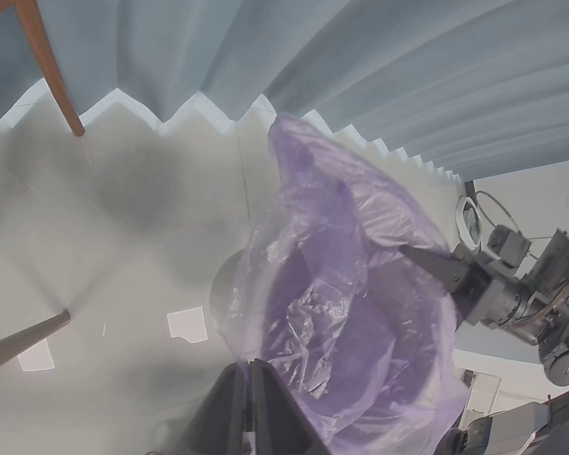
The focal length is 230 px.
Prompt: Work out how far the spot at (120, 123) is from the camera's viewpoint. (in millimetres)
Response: 432

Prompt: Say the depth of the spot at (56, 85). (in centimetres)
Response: 21.8

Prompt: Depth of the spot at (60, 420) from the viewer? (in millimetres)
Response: 258

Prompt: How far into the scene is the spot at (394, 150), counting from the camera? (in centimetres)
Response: 105.4

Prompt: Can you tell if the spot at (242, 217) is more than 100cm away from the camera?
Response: No.

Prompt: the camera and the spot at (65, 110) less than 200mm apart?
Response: No.

